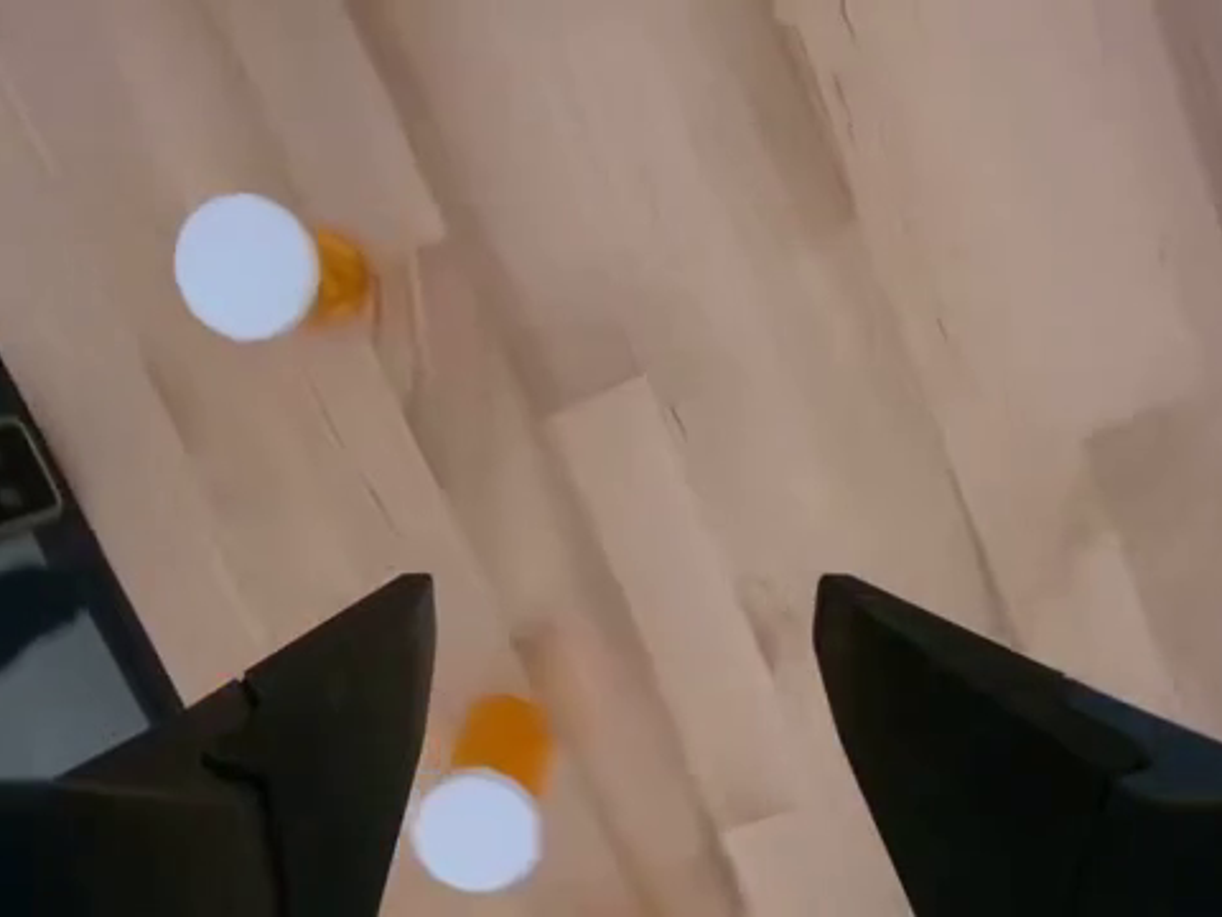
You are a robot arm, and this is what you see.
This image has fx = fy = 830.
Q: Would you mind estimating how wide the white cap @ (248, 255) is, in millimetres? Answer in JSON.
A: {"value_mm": 46}
